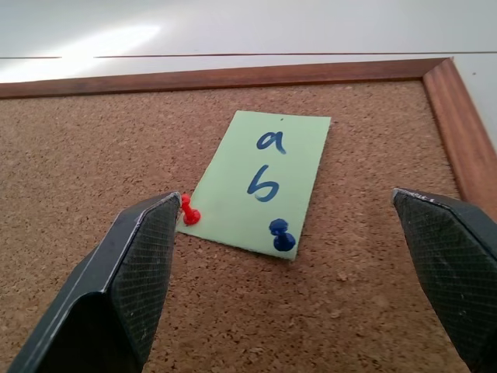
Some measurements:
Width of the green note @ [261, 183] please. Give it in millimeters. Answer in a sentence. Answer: A gripper closing on the green note @ [261, 183] needs an opening of about 51mm.
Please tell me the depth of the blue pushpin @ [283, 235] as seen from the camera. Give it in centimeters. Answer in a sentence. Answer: Relative to the camera, the blue pushpin @ [283, 235] sits at a depth of 11.8cm.
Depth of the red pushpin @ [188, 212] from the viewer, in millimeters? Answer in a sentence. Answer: The red pushpin @ [188, 212] is at a depth of 129mm.
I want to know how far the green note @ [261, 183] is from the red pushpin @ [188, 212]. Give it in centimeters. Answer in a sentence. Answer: The 3D distance between the green note @ [261, 183] and the red pushpin @ [188, 212] comes to 3.5cm.
